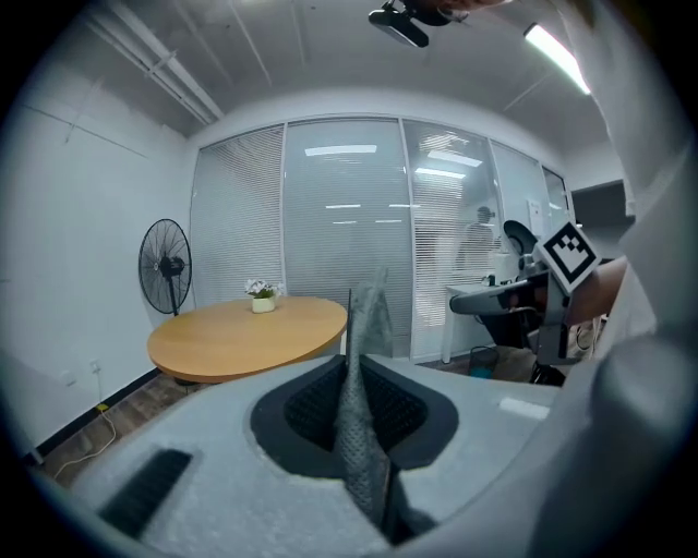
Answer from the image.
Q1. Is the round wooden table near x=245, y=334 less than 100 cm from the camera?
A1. Yes

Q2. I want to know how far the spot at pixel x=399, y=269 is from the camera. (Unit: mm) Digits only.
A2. 1347

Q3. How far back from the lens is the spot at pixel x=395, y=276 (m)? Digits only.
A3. 1.351

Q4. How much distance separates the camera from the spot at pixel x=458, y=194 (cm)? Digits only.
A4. 129.6

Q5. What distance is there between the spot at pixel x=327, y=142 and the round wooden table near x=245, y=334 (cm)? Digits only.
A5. 158.9

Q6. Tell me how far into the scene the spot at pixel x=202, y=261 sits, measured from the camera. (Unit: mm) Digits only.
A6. 1317

